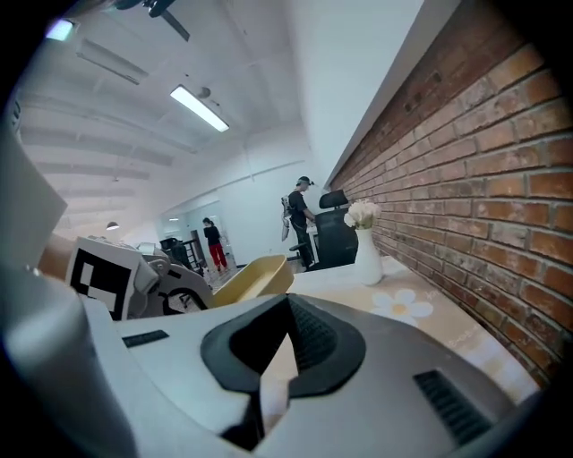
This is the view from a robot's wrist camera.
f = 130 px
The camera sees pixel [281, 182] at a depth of 287 cm.
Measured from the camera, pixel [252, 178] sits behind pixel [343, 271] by 236 cm.
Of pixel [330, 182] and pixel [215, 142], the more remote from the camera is pixel [215, 142].
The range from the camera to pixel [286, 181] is 285 cm.
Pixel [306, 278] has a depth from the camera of 61 cm.
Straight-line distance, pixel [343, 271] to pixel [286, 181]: 259 cm.
